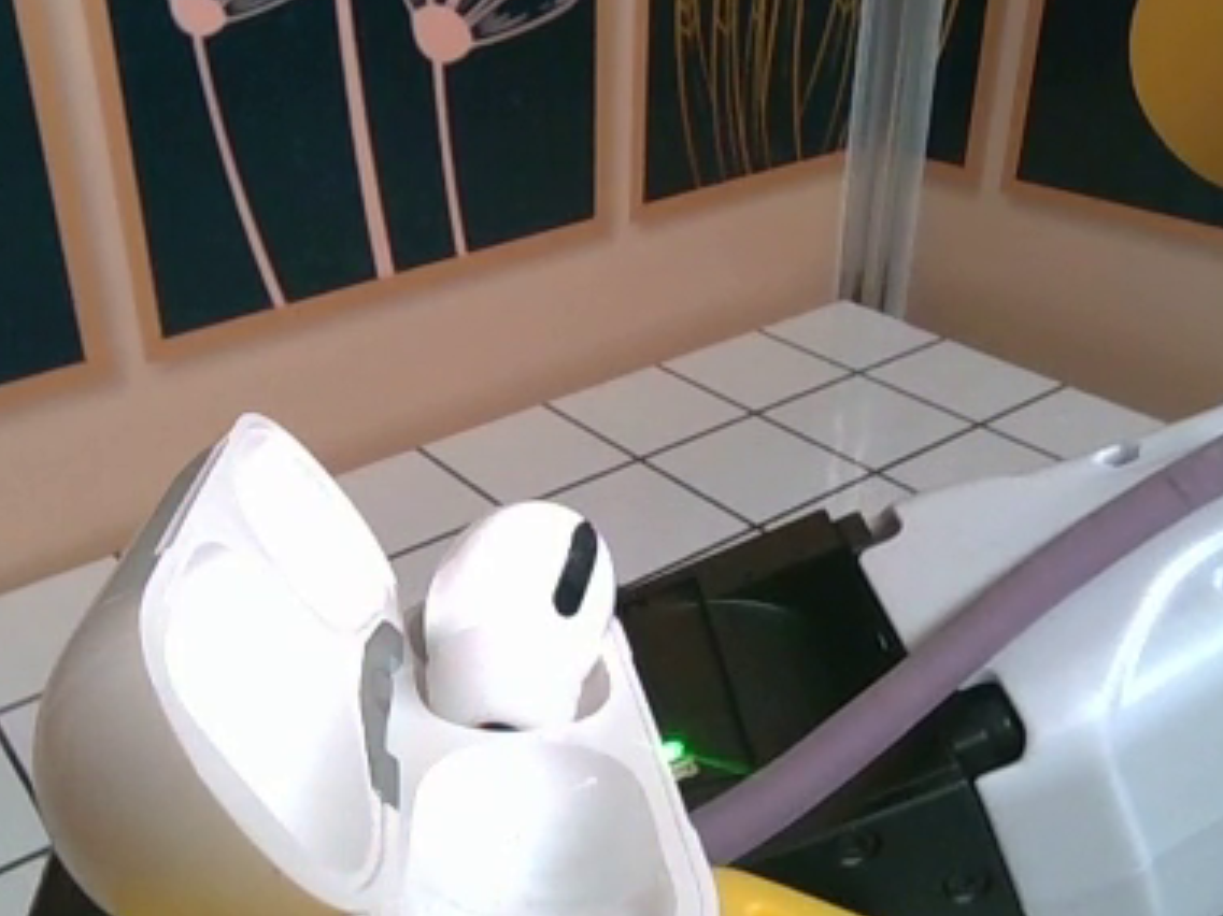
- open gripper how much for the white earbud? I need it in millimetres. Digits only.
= 15
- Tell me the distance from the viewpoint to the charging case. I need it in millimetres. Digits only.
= 65
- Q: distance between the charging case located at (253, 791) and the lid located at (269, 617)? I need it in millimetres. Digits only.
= 20
